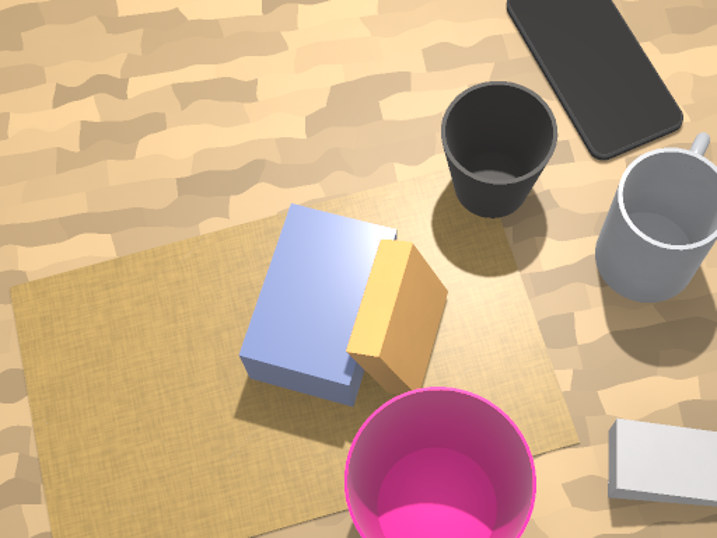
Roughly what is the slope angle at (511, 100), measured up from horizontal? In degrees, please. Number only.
81

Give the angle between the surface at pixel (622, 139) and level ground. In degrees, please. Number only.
1

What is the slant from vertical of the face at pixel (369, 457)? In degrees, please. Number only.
10

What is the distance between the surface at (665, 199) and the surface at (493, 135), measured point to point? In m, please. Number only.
0.131

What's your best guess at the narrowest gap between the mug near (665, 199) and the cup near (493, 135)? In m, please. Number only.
0.048

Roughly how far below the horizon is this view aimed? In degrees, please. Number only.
68

